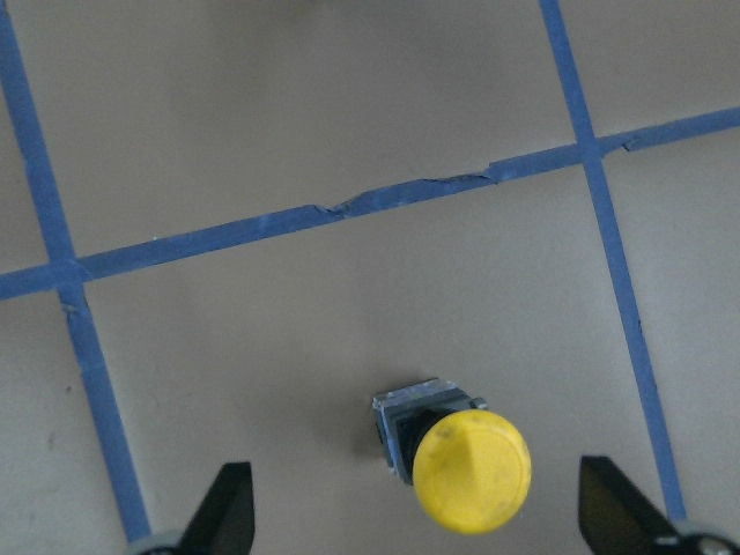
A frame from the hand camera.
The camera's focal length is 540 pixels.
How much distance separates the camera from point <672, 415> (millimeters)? About 263 mm
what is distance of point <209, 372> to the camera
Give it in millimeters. About 224 mm
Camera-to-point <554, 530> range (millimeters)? About 251 mm
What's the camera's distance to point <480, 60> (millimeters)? About 248 mm
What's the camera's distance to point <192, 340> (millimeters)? About 223 mm
